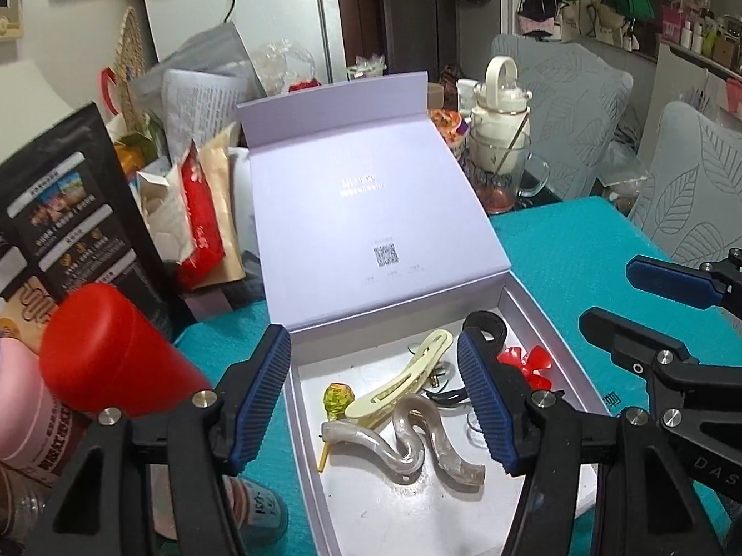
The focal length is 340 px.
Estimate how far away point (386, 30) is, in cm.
318.1
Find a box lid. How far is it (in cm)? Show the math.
Pixel: (370, 216)
Edges: (255, 219), (462, 173)
Apparent size = √((462 - 255)² + (219 - 173)²) = 212 px
Physical size ≈ 21.8 cm
Distance = focal length · physical size / apparent size = 340 · 21.8 / 212 = 35.0 cm
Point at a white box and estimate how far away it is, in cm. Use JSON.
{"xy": [354, 171], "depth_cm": 34.9}
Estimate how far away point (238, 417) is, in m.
0.070
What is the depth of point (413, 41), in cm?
296.1
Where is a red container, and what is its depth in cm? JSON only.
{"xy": [101, 356], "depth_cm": 15.8}
